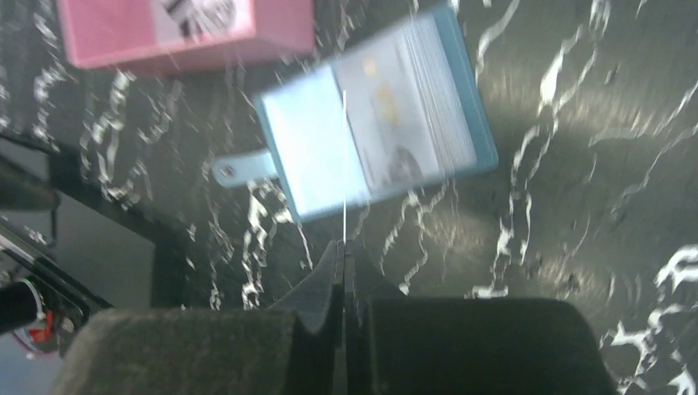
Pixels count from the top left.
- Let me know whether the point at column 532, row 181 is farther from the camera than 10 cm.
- yes
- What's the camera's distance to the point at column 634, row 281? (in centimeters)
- ~20.6 cm
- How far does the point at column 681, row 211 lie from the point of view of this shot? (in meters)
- ~0.192 m
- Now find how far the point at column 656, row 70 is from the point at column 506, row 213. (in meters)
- ~0.106 m
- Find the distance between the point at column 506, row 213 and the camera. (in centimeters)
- ~23.0 cm
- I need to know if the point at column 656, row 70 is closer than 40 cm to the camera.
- yes
